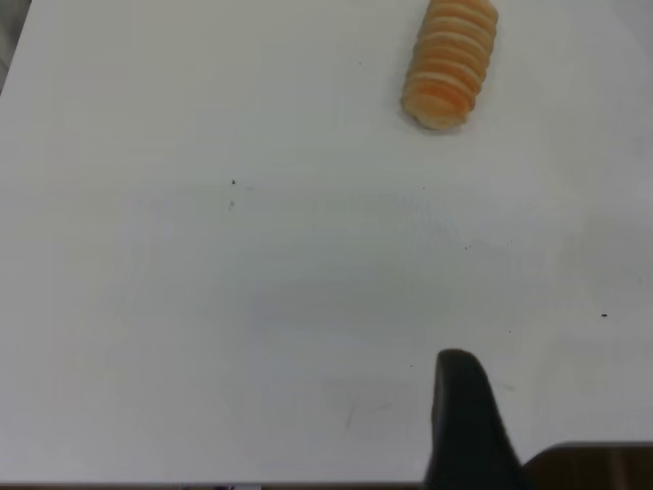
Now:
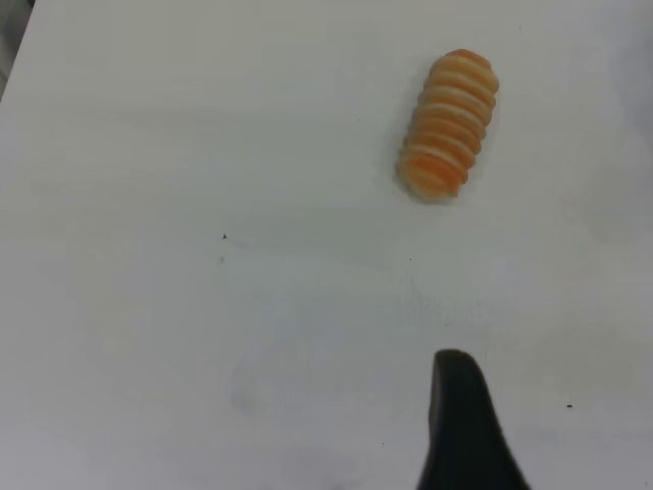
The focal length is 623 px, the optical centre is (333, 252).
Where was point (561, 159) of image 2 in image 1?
[569, 83]
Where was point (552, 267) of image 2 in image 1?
[570, 185]
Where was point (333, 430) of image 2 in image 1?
[357, 355]
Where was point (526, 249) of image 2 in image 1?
[542, 170]
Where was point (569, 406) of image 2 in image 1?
[604, 315]
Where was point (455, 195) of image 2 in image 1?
[463, 121]
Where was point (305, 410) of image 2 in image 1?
[327, 339]
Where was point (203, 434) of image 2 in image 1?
[225, 368]
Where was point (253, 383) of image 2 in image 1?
[272, 316]
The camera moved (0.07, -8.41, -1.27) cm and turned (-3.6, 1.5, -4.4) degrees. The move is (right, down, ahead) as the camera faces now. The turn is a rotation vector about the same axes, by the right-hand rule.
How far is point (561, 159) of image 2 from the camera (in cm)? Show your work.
Match in image 1: (569, 83)
Lens distortion: small
Without the rotation = (569, 83) rotated by (3.6, -1.5, 4.4) degrees = (568, 60)
Parallax in y = 60 - 159 = -99 px
Pixels from centre = 60 - 252 = -192 px
Depth = (focal length * move down - pixels from centre * move ahead) / parallax = (623 * (-8.41) - (-192) * (-1.27)) / (-99) = (-5239.43 - 243.84) / (-99) = -5483.27 / (-99) = 55.4 cm
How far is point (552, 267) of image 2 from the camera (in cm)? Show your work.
Match in image 1: (570, 185)
Lens distortion: small
Without the rotation = (570, 185) rotated by (3.6, -1.5, 4.4) degrees = (559, 164)
Parallax in y = 164 - 267 = -103 px
Pixels from centre = 164 - 252 = -88 px
Depth = (focal length * move down - pixels from centre * move ahead) / parallax = (623 * (-8.41) - (-88) * (-1.27)) / (-103) = (-5239.43 - 111.76) / (-103) = -5351.19 / (-103) = 52.0 cm
